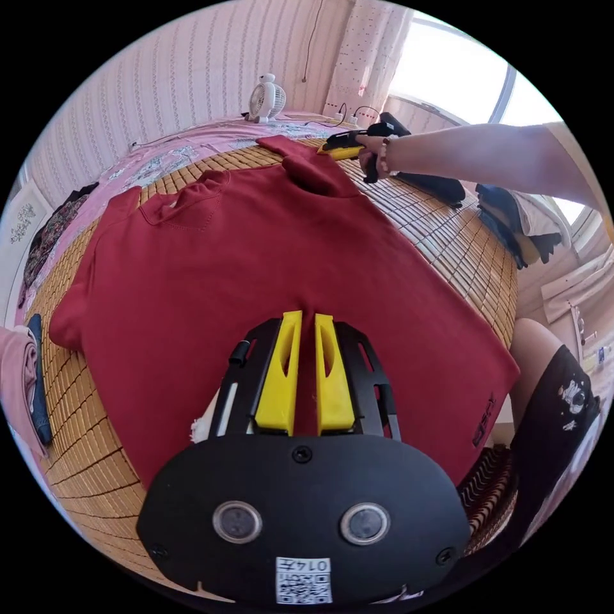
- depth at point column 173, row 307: 14.6 cm
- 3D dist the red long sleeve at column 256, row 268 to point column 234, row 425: 14.9 cm
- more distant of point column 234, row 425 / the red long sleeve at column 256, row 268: the red long sleeve at column 256, row 268
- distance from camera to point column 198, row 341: 14.1 cm
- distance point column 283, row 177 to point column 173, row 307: 26.4 cm
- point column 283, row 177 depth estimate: 25.2 cm
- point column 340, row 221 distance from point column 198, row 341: 21.6 cm
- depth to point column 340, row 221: 21.9 cm
